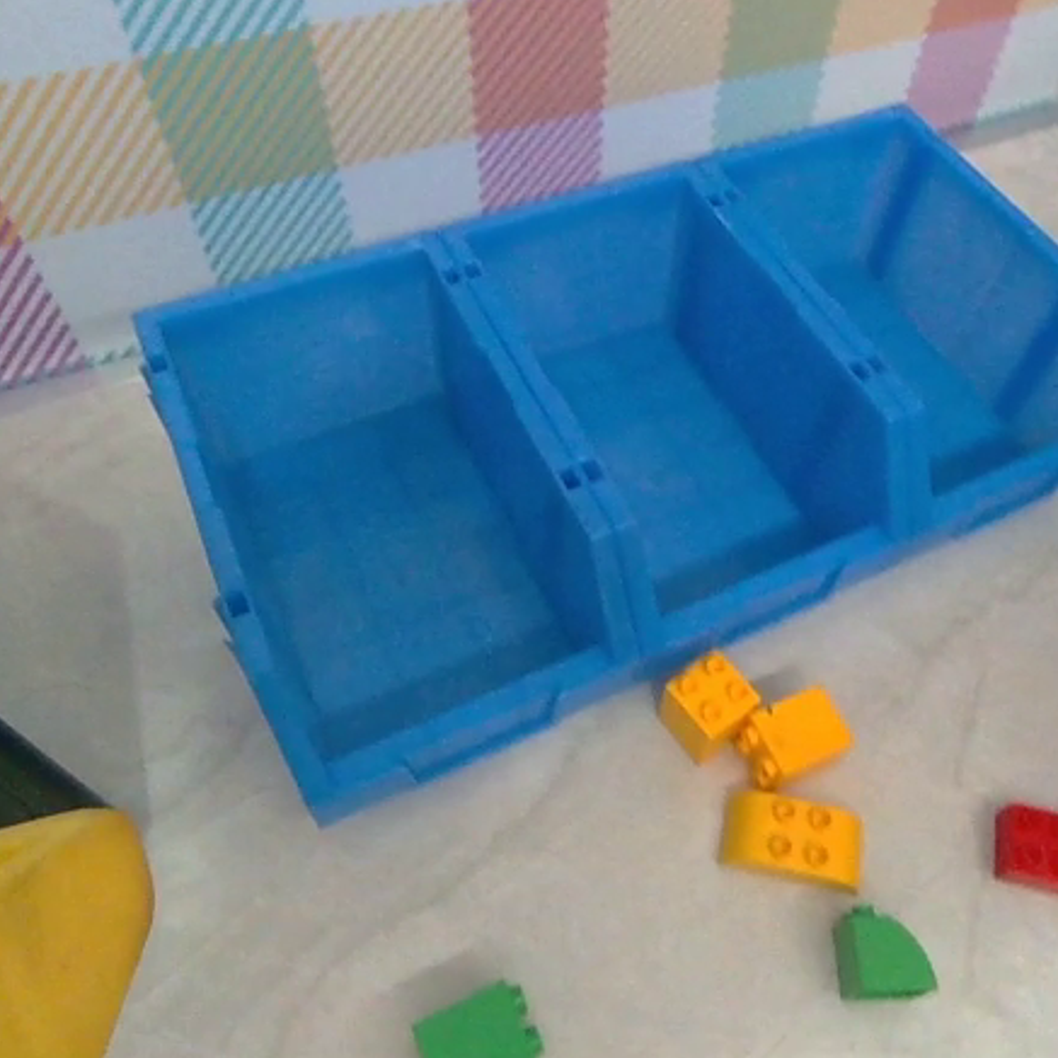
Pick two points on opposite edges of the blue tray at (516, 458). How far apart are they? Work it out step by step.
Actual size ~ 24.4 cm
Edge pixels: (567, 197), (743, 630)
Size in the image = sqrt((743 - 567)**2 + (630 - 197)**2) = 467 px
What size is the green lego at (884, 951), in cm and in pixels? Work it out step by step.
Actual size ~ 3.5 cm
Edge pixels: (837, 955), (921, 948)
Size in the image = sqrt((921 - 837)**2 + (955 - 948)**2) = 84 px
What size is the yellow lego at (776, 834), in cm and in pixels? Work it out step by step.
Actual size ~ 6.0 cm
Edge pixels: (725, 824), (861, 852)
Size in the image = sqrt((861 - 725)**2 + (852 - 824)**2) = 139 px
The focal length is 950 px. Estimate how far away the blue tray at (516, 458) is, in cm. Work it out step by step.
Depth = focal length * actual size / size in the image = 950 * 24.4 / 467 = 49.6 cm
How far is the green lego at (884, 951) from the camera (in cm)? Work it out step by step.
Depth = focal length * actual size / size in the image = 950 * 3.5 / 84 = 39.6 cm
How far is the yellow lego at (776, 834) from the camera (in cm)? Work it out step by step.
Depth = focal length * actual size / size in the image = 950 * 6.0 / 139 = 41.0 cm
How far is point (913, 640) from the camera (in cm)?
50.0
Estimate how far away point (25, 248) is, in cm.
51.5
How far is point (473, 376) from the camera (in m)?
0.48
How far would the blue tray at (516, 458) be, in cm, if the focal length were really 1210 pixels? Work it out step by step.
Depth = focal length * actual size / size in the image = 1210 * 24.4 / 467 = 63.2 cm
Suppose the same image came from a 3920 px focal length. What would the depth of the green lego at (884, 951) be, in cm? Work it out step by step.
Depth = focal length * actual size / size in the image = 3920 * 3.5 / 84 = 163.3 cm
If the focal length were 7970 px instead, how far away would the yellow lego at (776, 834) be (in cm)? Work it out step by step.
Depth = focal length * actual size / size in the image = 7970 * 6.0 / 139 = 344.0 cm
